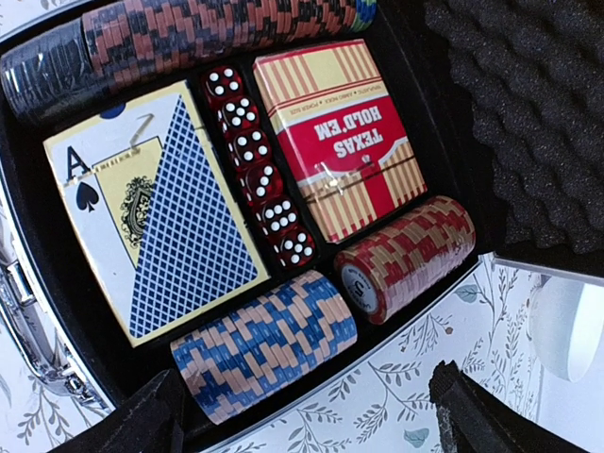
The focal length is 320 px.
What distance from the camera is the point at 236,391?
0.344 ft

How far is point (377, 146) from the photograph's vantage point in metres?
0.152

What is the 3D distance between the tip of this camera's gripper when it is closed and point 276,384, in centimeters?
2.4

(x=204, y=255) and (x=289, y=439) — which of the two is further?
(x=289, y=439)

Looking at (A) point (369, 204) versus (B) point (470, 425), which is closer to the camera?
(B) point (470, 425)

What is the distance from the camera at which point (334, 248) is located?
15.0 cm

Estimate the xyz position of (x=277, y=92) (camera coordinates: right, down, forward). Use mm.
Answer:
(-11, -57, 133)

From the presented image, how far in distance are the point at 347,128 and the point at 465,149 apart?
6.9 cm

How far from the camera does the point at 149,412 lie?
7.0cm

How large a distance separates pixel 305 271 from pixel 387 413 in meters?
0.128

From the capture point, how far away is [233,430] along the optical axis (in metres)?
0.116

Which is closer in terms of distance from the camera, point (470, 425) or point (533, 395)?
point (470, 425)

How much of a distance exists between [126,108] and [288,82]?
0.070 m

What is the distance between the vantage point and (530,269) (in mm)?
140

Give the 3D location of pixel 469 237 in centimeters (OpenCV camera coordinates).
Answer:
(8.6, 0.7, 15.2)

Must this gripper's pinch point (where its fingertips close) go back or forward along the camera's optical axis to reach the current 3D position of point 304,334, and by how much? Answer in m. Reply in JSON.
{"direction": "forward", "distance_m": 0.023}

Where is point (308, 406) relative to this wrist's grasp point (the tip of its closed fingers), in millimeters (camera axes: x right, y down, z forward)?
(1, 51, 71)

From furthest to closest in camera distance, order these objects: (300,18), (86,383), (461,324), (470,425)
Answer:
(461,324), (300,18), (86,383), (470,425)

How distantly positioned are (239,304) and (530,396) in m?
0.370

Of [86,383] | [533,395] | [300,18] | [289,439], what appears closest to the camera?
[86,383]

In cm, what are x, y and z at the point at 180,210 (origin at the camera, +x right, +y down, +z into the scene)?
(-4.7, -0.5, 11.7)

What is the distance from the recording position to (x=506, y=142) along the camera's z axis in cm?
13.7

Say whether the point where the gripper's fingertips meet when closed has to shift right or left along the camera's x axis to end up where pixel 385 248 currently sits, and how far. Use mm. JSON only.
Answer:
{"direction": "right", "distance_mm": 35}

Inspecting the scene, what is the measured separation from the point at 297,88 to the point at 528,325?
11.78 inches

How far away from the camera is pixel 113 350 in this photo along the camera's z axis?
0.102m

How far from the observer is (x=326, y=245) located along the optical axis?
0.487 ft

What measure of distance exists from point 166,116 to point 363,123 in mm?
90
